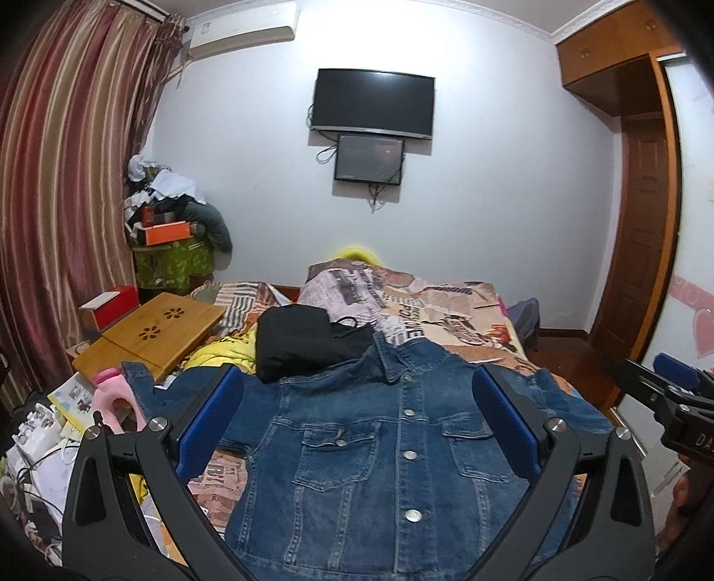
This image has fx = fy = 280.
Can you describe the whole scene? This is a bedroom with pale walls, a striped curtain on the left and a brown wooden door on the right. A bed with a patterned cover holds clothes and a folded wooden table, and various items are piled up on the left side. Two dark screens hang on the far wall, and dark gripper parts with blue pads are in the foreground.
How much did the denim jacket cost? The photo doesn't show what the jacket cost, so I can't tell.
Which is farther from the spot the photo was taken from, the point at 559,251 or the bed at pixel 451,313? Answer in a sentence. It would be the point at 559,251.
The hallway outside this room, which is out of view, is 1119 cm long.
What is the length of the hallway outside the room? 1119 cm
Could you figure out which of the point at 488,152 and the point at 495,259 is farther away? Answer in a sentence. The point at 495,259 is more distant.
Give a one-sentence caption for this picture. Robot gripper jaws are in front of a piece of clothing laid out on a bed in a cluttered bedroom.
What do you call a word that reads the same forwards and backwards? A word that reads the same in both directions is called a palindrome.
